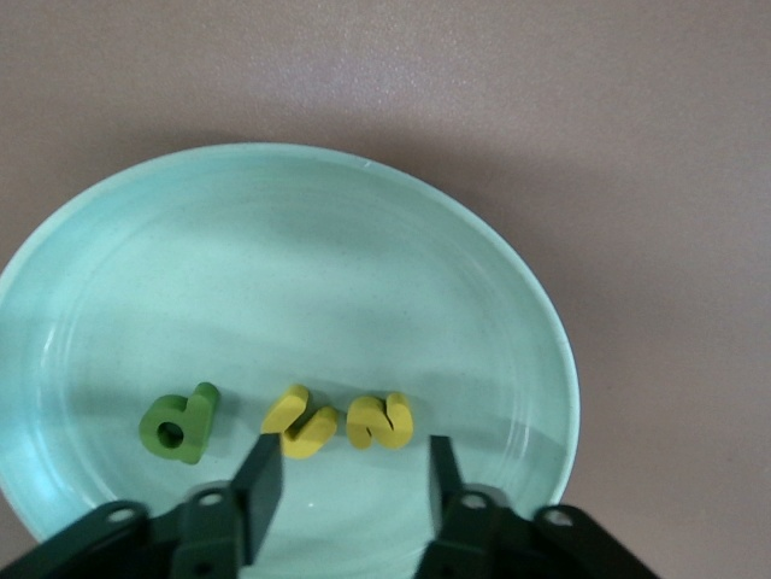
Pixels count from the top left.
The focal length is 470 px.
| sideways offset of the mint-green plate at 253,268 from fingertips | Left 4 cm |
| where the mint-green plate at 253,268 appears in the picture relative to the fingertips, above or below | Above |
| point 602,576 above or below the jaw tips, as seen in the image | Below |
